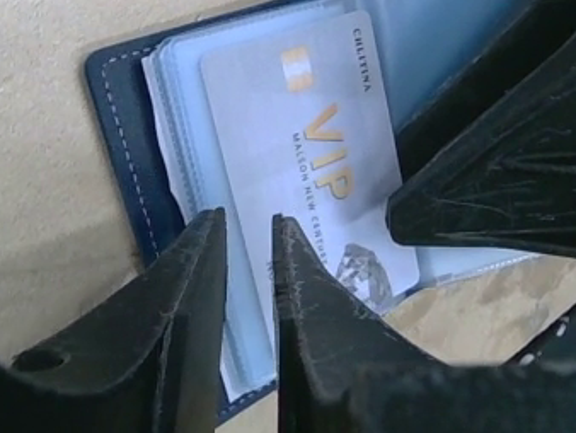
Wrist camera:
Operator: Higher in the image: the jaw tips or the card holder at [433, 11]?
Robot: the card holder at [433, 11]
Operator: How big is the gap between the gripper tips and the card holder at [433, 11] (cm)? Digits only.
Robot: 9.2
